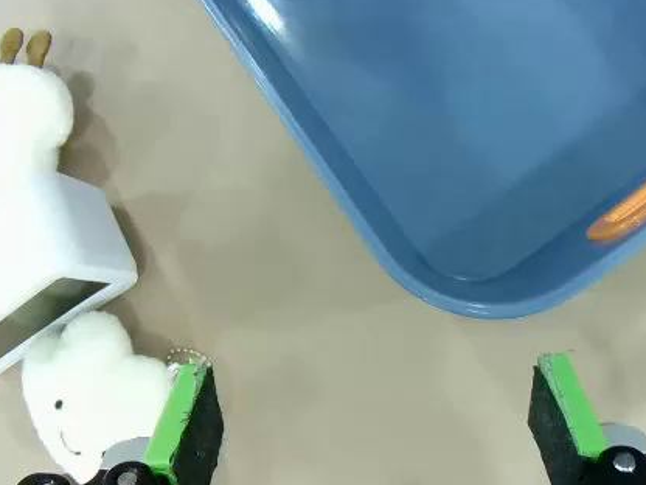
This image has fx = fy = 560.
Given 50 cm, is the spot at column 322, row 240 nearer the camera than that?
yes

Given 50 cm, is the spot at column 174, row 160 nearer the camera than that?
yes

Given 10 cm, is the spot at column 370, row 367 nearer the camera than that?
no

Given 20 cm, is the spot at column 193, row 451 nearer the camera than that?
yes

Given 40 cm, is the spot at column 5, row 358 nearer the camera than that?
yes

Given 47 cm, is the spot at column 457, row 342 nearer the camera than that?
yes

